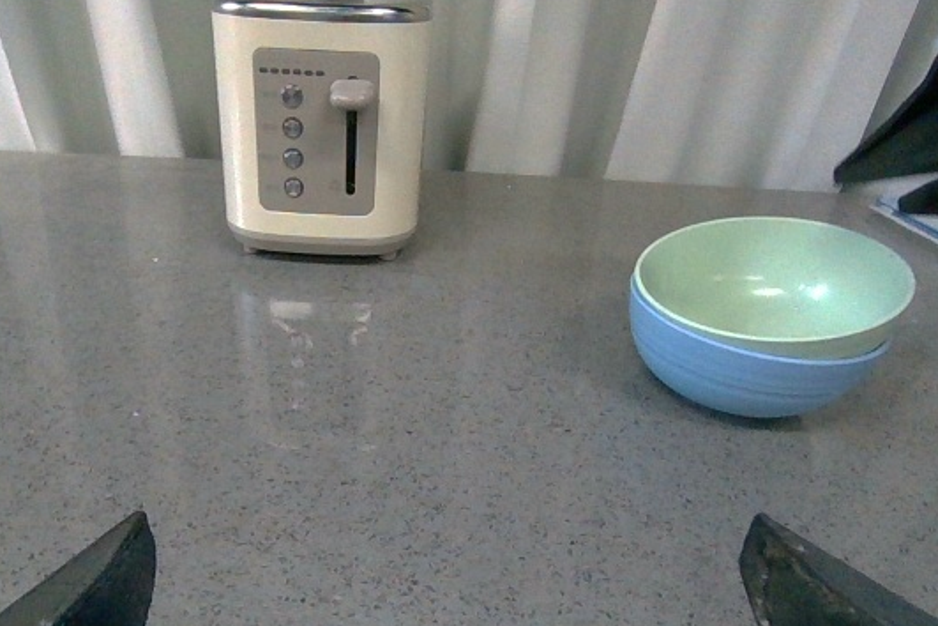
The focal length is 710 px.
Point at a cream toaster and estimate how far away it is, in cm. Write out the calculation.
Position in the image: (318, 57)
Endpoints: (220, 111), (422, 121)
Apparent span = sqrt((422 - 220)^2 + (121 - 111)^2) = 202 px
True span ≈ 14.1 cm
Distance from the camera = focal length * true span / apparent span = 710 * 14.1 / 202 = 49.6 cm
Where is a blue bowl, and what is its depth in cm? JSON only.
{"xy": [726, 379], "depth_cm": 34.9}
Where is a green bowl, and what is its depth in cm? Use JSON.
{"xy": [790, 287], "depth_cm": 42.4}
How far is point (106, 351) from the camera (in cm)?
42.9
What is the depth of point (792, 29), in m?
0.702
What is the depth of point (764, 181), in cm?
78.4
